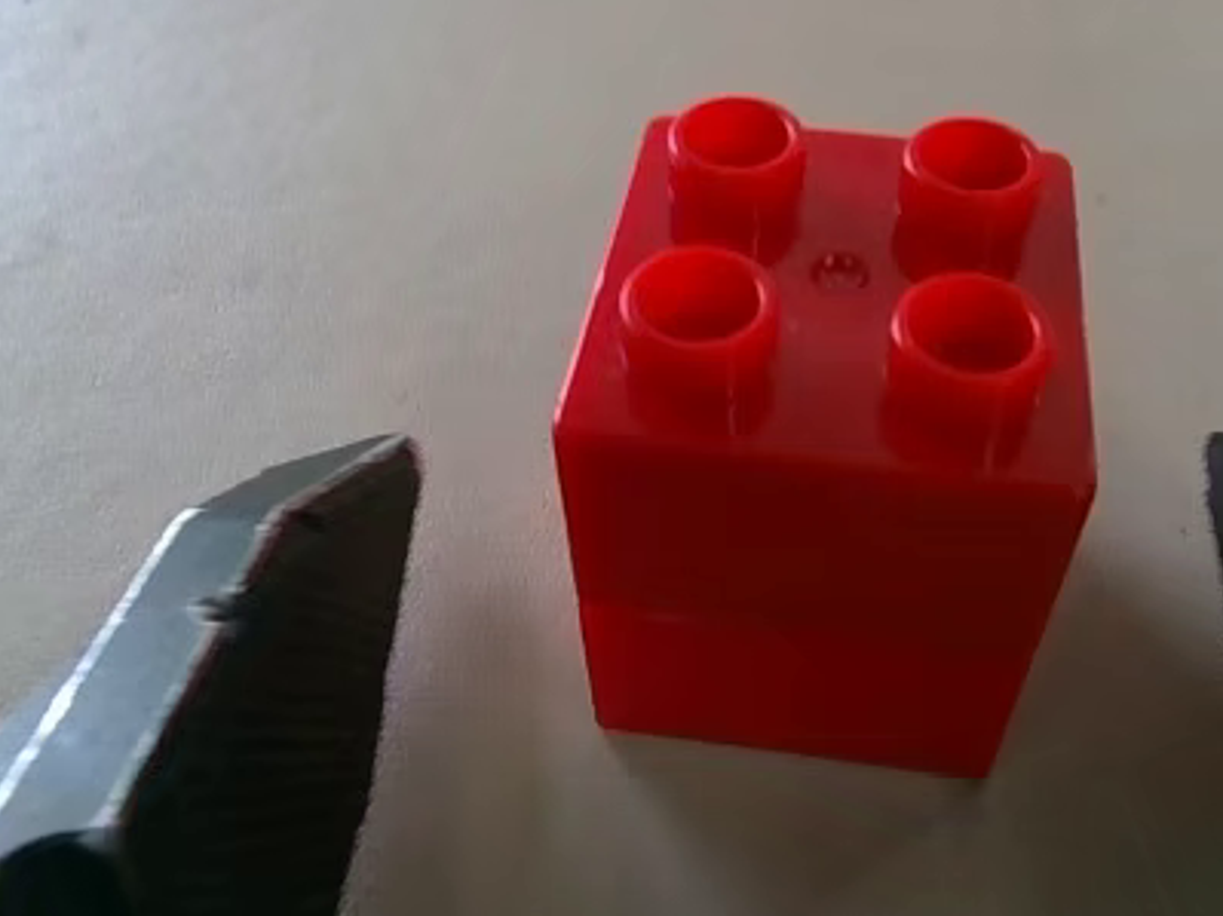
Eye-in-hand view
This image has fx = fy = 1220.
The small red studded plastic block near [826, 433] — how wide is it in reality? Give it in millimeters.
31
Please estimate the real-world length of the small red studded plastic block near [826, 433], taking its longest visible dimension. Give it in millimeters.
47
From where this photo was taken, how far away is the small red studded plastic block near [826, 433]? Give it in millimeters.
71
